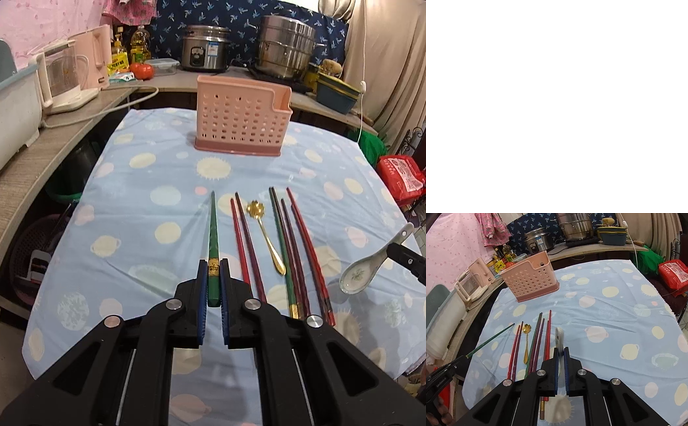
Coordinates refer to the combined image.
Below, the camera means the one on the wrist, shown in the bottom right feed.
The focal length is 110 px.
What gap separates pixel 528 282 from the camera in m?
0.36

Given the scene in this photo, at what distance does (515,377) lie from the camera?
0.702 feet

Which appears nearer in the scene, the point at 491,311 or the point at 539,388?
the point at 539,388

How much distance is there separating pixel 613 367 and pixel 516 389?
0.17 m

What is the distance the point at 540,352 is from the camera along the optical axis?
9.45 inches

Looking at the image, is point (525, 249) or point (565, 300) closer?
point (565, 300)

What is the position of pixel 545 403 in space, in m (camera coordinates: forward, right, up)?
(0.158, -0.023, -0.153)

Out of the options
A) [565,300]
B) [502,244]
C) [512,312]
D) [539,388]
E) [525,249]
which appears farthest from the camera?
[525,249]

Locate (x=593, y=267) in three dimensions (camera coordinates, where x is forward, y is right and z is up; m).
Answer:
(0.431, 0.160, 0.233)

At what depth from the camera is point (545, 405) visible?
153mm

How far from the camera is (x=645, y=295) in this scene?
234 mm

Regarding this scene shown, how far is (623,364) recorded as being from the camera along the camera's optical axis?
0.16 meters

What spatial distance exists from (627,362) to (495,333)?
16.15 inches

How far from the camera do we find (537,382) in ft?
0.21

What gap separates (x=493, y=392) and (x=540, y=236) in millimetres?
1056

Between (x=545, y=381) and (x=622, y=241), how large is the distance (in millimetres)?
867

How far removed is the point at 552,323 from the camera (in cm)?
28.6

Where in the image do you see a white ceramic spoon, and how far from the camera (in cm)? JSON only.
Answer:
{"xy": [559, 337], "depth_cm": 10.5}
